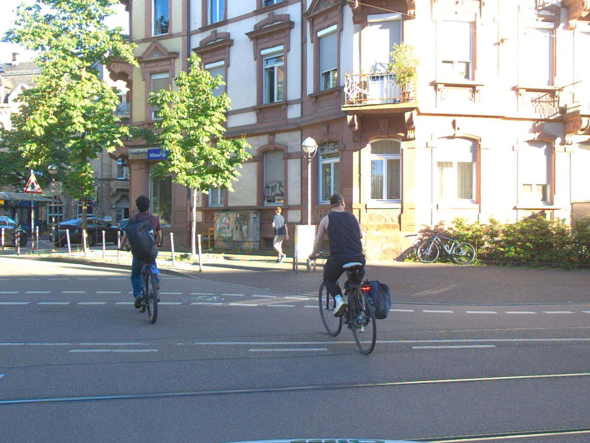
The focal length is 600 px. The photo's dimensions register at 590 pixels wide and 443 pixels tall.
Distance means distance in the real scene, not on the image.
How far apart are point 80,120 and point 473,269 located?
15488 millimetres

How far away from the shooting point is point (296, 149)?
72.9 feet

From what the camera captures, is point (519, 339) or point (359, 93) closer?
point (519, 339)

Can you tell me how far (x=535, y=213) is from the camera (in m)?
19.6

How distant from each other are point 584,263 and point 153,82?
764 inches

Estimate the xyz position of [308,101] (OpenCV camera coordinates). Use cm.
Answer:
(49, -413, 2148)

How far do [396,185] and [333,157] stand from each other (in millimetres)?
2803

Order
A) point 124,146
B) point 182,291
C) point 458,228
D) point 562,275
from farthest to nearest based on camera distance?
point 124,146 > point 458,228 > point 562,275 > point 182,291

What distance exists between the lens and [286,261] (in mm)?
18449

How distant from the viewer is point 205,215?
25599 millimetres

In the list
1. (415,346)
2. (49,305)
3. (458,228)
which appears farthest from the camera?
(458,228)

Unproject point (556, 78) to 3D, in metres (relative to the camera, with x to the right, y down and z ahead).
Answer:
(8.76, -4.57, 19.73)

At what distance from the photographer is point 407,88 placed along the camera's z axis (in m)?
18.0

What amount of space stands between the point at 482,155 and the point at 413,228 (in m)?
3.23

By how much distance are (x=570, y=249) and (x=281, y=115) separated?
1124 cm

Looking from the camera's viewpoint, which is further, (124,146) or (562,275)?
(124,146)

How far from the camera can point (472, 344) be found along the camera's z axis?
722 centimetres

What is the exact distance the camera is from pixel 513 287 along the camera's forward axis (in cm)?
1402

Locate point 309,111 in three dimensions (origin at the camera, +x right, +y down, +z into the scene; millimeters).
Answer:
(544, -3784, 21467)

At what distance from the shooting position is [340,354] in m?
6.82

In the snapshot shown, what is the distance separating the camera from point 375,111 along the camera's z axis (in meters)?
18.0

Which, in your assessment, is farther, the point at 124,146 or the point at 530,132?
the point at 124,146

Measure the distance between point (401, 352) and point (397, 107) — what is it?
12.8 meters
